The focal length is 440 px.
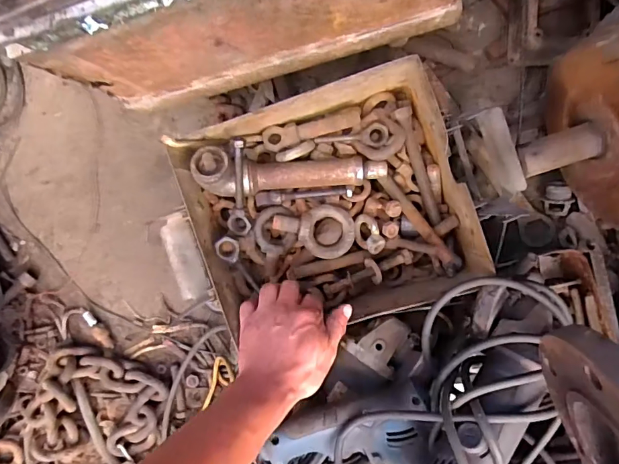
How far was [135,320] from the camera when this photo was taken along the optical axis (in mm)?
674

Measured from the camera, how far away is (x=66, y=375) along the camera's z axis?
643mm

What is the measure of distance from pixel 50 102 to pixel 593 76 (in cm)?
72.5

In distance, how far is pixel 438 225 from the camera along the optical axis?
54.6cm

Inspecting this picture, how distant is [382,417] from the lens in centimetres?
45.3

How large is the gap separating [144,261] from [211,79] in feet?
0.98

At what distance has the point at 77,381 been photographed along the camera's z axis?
657mm

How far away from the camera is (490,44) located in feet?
2.04

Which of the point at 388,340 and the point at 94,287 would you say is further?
the point at 94,287

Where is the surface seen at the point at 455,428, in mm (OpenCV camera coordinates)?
(135, 182, 407)

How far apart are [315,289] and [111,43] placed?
339mm

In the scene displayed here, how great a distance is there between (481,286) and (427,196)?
0.478 ft

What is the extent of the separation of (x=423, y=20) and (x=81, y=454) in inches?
29.84

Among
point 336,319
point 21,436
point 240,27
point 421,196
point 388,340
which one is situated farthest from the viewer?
point 21,436

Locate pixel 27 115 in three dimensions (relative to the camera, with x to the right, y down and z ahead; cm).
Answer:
(-43.6, -18.0, 67.9)

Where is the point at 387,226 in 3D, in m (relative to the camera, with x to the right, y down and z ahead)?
(0.097, -0.006, 0.546)

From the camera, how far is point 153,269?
65.9 cm

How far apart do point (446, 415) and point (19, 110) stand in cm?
73.0

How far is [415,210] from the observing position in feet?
1.79

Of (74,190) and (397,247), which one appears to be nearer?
(397,247)

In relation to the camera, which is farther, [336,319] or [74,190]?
[74,190]

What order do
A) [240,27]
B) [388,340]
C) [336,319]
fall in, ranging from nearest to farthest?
[240,27]
[336,319]
[388,340]

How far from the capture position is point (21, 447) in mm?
653
